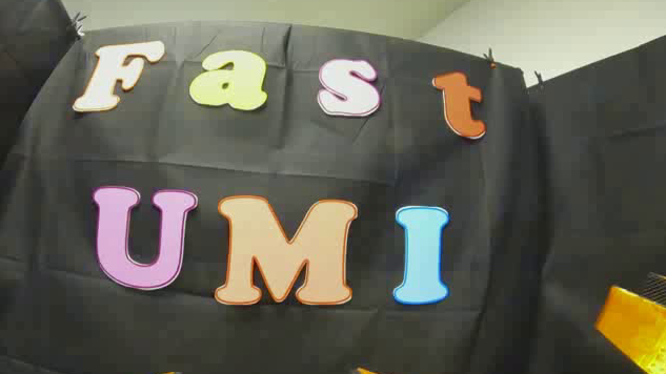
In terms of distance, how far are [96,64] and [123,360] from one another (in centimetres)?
109.1

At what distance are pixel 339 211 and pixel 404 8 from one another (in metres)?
2.12

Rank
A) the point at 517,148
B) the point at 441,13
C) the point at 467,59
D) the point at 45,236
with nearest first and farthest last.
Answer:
the point at 45,236 → the point at 517,148 → the point at 467,59 → the point at 441,13

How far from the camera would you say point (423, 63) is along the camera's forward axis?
104.0 centimetres

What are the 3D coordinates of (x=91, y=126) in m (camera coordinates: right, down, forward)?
(-0.710, -0.230, 0.795)

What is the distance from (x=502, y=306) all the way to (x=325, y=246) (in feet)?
1.74

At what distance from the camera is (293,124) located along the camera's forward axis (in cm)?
89.4

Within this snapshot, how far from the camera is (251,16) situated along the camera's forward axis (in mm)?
2304

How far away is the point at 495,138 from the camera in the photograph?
0.96 meters

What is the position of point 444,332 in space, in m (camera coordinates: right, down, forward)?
(0.319, 0.427, 0.784)

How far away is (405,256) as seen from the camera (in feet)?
2.73

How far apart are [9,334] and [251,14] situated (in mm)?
2733

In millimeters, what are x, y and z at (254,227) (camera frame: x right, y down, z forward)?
(-186, 109, 767)

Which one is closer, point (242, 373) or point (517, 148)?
point (242, 373)

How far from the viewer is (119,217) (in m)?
0.72

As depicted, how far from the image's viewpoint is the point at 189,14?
7.178 ft

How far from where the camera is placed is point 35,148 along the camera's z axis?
0.72 m

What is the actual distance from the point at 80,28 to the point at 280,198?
1.14 metres

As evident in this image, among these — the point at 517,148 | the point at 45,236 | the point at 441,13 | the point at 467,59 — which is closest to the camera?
the point at 45,236

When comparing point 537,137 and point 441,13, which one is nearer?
point 537,137

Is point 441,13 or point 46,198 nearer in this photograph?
point 46,198

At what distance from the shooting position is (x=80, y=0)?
1652 mm

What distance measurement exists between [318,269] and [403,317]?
27.1 cm
